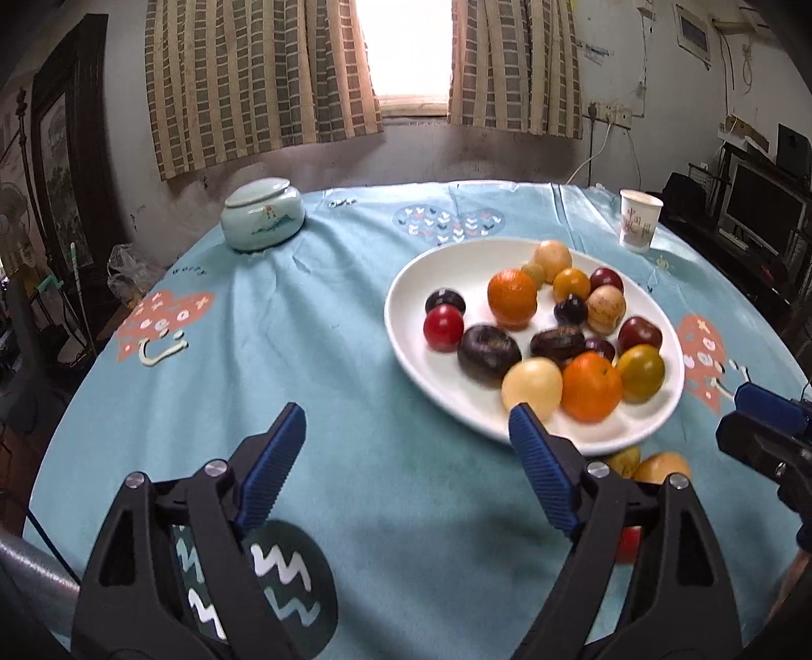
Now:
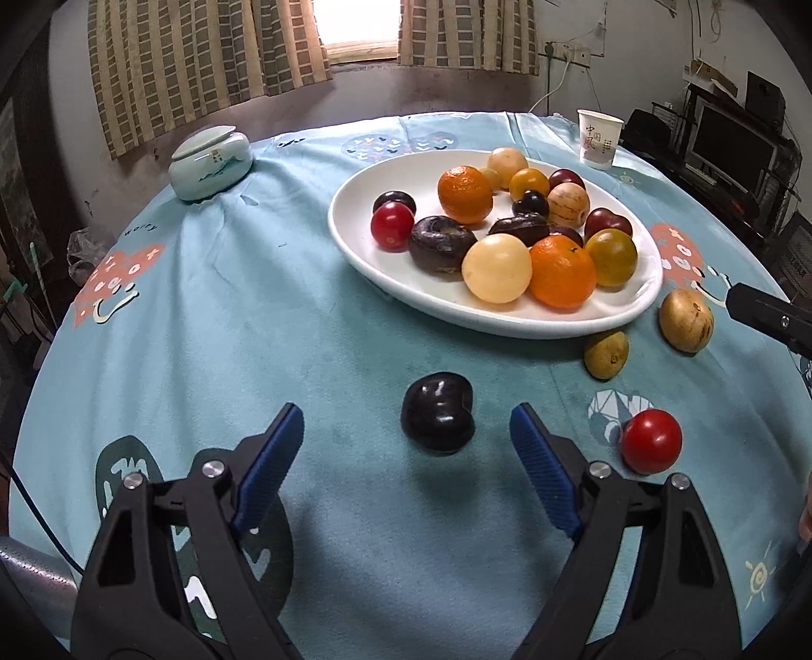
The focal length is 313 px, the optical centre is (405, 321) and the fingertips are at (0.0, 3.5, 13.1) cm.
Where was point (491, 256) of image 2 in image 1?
[527, 382]
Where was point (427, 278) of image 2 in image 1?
[471, 385]
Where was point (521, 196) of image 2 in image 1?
[564, 300]
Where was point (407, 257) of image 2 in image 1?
[455, 361]
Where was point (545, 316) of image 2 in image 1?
[572, 430]
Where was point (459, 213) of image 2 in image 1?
[505, 318]
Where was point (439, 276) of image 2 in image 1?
[482, 383]
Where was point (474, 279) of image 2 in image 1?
[513, 399]
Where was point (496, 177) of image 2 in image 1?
[541, 273]
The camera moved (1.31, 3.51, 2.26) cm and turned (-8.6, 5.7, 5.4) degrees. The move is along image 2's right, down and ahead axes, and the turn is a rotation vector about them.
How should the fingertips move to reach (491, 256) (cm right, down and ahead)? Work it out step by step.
Same point in image 1: (527, 382)
Lens distortion: too large to triangulate
Estimated depth ≈ 15.4 cm
Right of the camera ≈ 4.4 cm
Down from the camera ≈ -3.3 cm
Offset = (right, down, depth) - fingertips = (4.4, -3.3, 15.4) - (0.0, 3.5, 13.1) = (4.4, -6.8, 2.3) cm
Between the fingers? no
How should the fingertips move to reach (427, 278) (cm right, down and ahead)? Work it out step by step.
Same point in image 1: (471, 385)
Lens distortion: small
Without the rotation = (471, 385) rotated by (8.6, -5.7, -5.4) degrees = (442, 332)
Disparity in y = 332 - 278 = 54 px
Pixels from centre = 332 - 321 = 11 px
Depth = (focal length × move down - pixels from centre × move ahead) / disparity = (313 × 3.51 - 11 × 2.26) / 54 = (1098.63 - 24.86) / 54 = 1073.77 / 54 = 19.9 cm
Right of the camera = (x - centre x) × depth / focal length = (427 - 405) × 19.9 / 313 = 1.4 cm
Down from the camera = (y - centre y) × depth / focal length = (278 - 321) × 19.9 / 313 = -2.7 cm
Offset = (right, down, depth) - fingertips = (1.4, -2.7, 19.9) - (0.0, 3.5, 13.1) = (1.4, -6.2, 6.8) cm
Between the fingers? no
